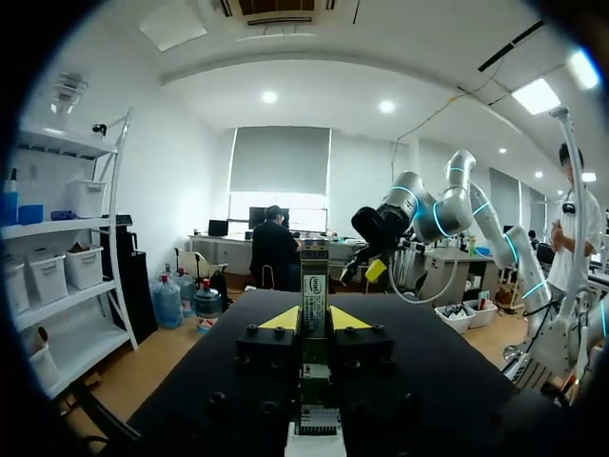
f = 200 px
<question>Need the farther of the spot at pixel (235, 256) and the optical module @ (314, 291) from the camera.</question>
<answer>The spot at pixel (235, 256).</answer>
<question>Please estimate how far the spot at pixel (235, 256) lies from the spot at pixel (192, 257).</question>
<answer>About 1.41 meters.</answer>
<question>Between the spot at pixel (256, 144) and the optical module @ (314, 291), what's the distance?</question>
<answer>About 3.49 meters.</answer>
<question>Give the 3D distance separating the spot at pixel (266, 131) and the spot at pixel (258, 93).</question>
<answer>About 1.07 meters.</answer>
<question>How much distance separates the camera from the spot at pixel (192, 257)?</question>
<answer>About 1.82 meters.</answer>
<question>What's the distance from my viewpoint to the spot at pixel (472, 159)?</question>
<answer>About 0.57 meters.</answer>
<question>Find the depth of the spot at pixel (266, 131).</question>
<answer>About 3.06 meters.</answer>
